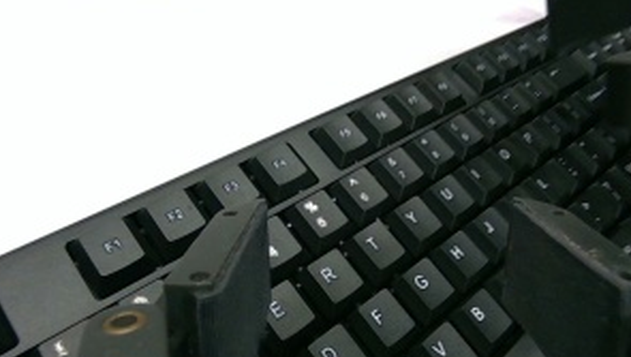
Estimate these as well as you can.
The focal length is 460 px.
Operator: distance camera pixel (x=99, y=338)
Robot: ~0.064 metres
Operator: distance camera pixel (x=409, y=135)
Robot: ~0.181 metres
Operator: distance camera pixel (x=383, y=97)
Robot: ~0.190 metres
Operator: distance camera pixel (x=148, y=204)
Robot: ~0.137 metres
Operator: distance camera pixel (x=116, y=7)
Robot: ~0.216 metres
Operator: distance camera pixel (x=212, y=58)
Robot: ~0.210 metres
